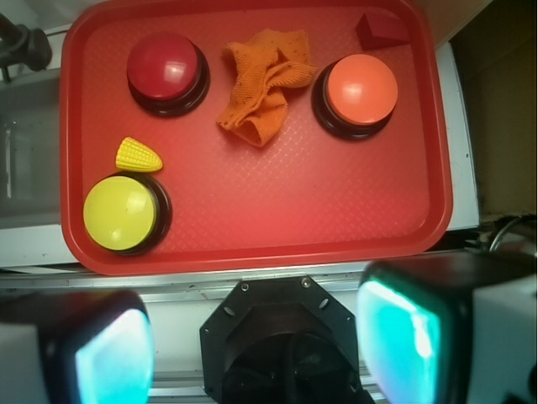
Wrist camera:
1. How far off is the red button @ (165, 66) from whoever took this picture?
The depth is 26.2 centimeters.
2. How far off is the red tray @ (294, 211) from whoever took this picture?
The depth is 29.5 centimeters.
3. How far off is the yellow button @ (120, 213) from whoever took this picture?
The depth is 24.8 centimeters.
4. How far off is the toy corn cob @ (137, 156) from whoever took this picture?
The depth is 27.0 centimeters.
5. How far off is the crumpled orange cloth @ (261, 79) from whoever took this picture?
The depth is 23.4 centimeters.
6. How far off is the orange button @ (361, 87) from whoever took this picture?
The depth is 26.0 centimeters.
